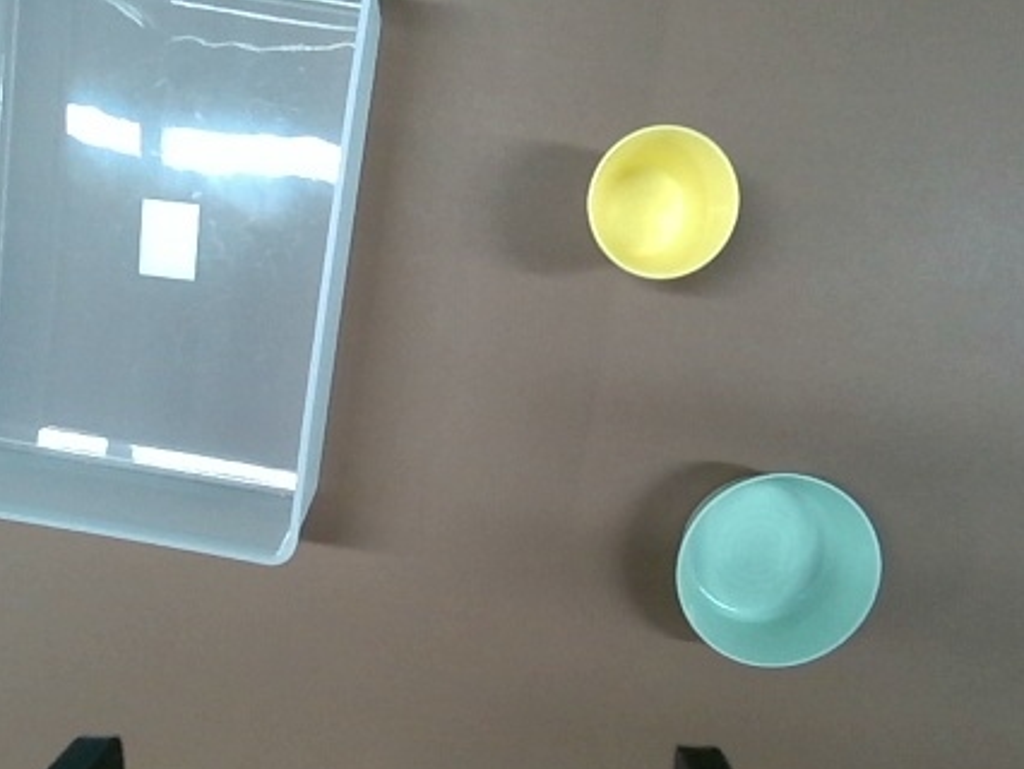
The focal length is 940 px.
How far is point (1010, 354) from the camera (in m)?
0.562
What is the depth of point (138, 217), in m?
0.566
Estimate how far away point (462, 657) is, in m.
0.612
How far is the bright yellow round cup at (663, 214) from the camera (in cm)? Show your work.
Real span ≈ 8.7 cm
Endpoints: (663, 126), (663, 277)
Span in pixels = 277 − 126 = 151 px
Depth = focal length × real span / span in pixels = 940 × 8.7 / 151 = 54.2 cm
